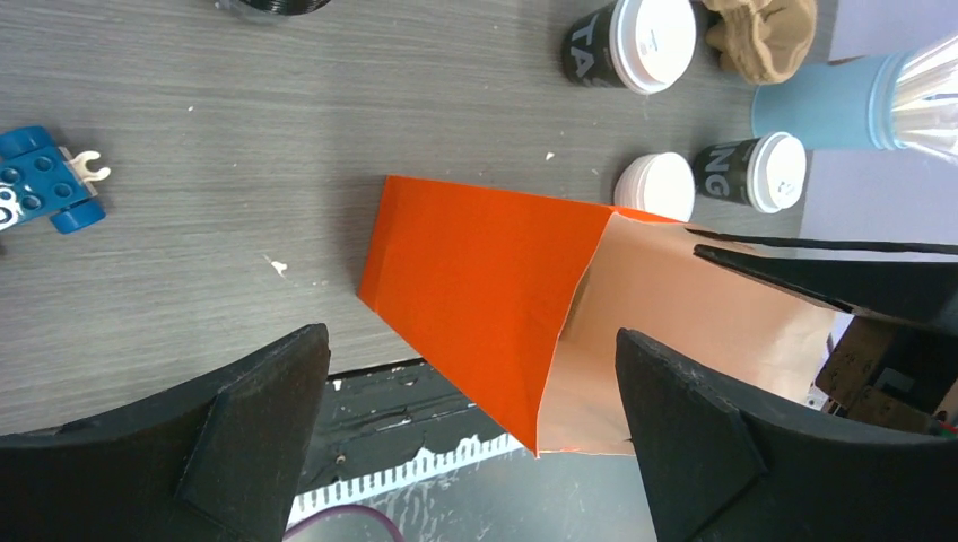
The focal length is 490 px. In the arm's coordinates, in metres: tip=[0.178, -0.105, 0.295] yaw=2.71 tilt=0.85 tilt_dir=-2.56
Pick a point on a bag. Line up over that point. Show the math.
Bag: pixel (510, 276)
Spot straight below the gripper: (291, 240)
Error right in the image ≈ 0.061 m
Error up in the image ≈ 0.001 m
Image right, in the arm's axes = (cos(yaw), sin(yaw)) = (cos(2.71), sin(2.71)) = (-0.908, 0.418)
Image up, in the arm's axes = (-sin(yaw), cos(yaw)) = (-0.418, -0.908)
Move = error right × image right + error up × image up = 0.061 × (-0.908, 0.418) + 0.001 × (-0.418, -0.908) = (-0.056, 0.025) m
New position = tip + move = (0.178, -0.105) + (-0.056, 0.025) = (0.122, -0.080) m
Length of the move = √((-0.056)² + 0.025²) = 0.061 m
Lined up to begin with (within 0.02 m)? 0.061 ≥ 0.02, so no
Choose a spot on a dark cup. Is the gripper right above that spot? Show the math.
Dark cup: pixel (586, 50)
Spot straight below the gripper: (291, 240)
Error right in the image ≈ 0.253 m
Error up in the image ≈ 0.163 m
Image right, in the arm's axes = (cos(yaw), sin(yaw)) = (cos(2.71), sin(2.71)) = (-0.908, 0.418)
Image up, in the arm's axes = (-sin(yaw), cos(yaw)) = (-0.418, -0.908)
Move = error right × image right + error up × image up = 0.253 × (-0.908, 0.418) + 0.163 × (-0.418, -0.908) = (-0.298, -0.042) m
New position = tip + move = (0.178, -0.105) + (-0.298, -0.042) = (-0.120, -0.147) m
Length of the move = √((-0.298)² + (-0.042)²) = 0.301 m
Lined up (within 0.02 m)? 0.301 ≥ 0.02, so no
